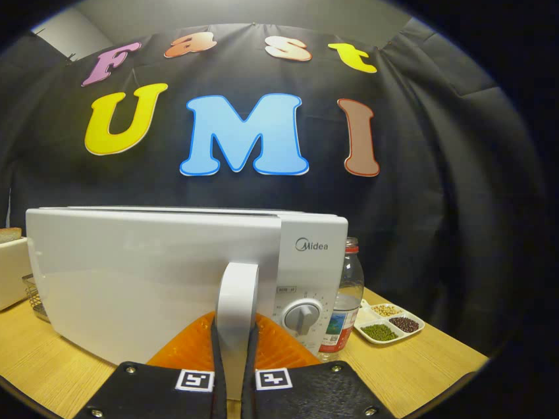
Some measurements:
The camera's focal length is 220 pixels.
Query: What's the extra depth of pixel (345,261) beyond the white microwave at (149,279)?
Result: 109 mm
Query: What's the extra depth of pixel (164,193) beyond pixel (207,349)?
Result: 439 mm
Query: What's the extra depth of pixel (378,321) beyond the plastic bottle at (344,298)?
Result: 105 mm
